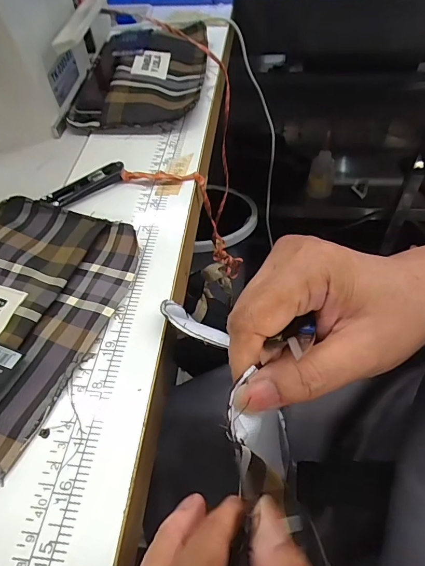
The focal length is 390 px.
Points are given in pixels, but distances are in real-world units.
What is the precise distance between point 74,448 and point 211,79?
1.184 feet

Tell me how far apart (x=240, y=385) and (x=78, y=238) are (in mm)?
174

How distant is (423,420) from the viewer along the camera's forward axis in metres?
0.202

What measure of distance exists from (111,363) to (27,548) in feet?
0.299

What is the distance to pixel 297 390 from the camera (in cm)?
16.1

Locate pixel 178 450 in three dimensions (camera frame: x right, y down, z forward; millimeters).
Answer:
(-30, 145, 329)

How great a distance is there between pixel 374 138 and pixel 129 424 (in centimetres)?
119.9

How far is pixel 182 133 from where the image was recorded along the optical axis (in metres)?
0.353

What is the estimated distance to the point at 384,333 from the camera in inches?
6.62

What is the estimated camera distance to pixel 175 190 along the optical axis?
0.307m

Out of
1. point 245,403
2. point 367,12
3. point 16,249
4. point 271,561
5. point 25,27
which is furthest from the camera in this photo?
point 367,12

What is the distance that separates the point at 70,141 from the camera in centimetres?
36.4

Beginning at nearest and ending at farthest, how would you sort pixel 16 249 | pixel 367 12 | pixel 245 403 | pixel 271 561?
pixel 271 561
pixel 245 403
pixel 16 249
pixel 367 12

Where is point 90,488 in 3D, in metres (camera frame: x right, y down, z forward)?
(-0.058, 0.097, 0.180)

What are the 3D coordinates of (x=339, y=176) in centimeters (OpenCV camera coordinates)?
(35.7, -30.1, 109.2)

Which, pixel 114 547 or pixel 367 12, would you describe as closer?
pixel 114 547

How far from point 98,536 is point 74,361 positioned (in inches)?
3.48

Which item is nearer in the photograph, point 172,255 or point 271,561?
point 271,561

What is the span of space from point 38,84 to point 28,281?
0.608ft

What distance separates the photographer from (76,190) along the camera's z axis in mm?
306

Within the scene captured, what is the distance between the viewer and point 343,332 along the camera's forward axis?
170 mm

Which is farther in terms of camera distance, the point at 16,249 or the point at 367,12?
the point at 367,12

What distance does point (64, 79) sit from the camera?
371 millimetres
